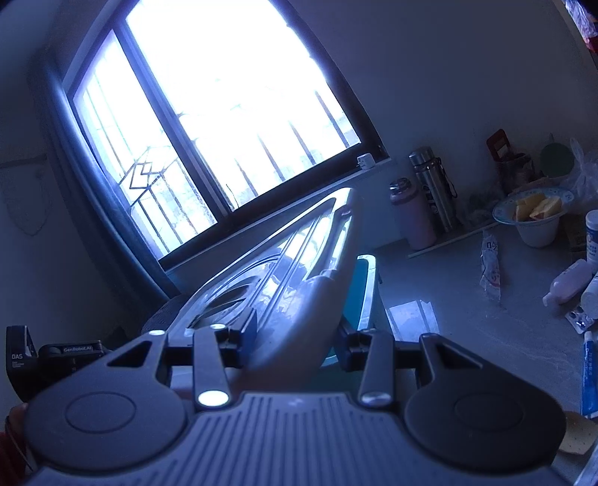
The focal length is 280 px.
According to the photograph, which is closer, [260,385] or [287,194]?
[260,385]

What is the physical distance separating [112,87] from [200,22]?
67.1 cm

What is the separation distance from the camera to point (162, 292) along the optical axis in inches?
47.76

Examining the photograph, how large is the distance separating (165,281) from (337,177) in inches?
36.83

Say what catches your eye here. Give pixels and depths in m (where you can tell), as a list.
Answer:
- pale bottle [570,280]
- sachet [490,269]: 0.414 m
- blue-and-white tube [591,374]

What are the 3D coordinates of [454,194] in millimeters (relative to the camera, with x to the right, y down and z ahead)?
(426, -150, 650)

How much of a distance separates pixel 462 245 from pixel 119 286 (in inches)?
55.91

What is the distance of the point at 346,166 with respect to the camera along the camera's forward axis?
91.6 cm

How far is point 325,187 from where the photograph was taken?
0.901 meters

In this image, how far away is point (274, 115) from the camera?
96.2 cm

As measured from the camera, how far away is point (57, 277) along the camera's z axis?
125.2 centimetres

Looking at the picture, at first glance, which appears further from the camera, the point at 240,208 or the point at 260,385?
the point at 240,208

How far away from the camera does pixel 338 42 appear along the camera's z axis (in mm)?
609

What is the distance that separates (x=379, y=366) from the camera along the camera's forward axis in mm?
70

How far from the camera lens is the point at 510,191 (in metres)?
0.551

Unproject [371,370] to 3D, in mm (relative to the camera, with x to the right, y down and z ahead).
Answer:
(21, 32, 69)

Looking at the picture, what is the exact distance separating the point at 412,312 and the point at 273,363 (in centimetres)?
46.8

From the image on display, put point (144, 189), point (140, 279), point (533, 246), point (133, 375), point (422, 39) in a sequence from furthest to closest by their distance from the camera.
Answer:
point (144, 189) → point (140, 279) → point (422, 39) → point (533, 246) → point (133, 375)
